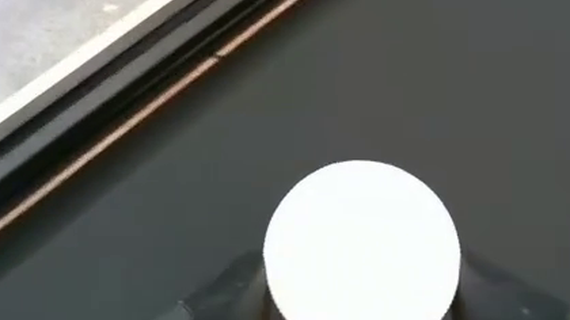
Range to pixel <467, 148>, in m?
0.17 m.
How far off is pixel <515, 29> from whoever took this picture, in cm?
19 cm.
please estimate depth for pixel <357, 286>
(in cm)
9 cm.
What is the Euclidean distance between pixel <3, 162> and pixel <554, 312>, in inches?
7 in.
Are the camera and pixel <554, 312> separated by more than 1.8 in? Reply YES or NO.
YES.
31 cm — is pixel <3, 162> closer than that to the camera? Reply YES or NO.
YES.
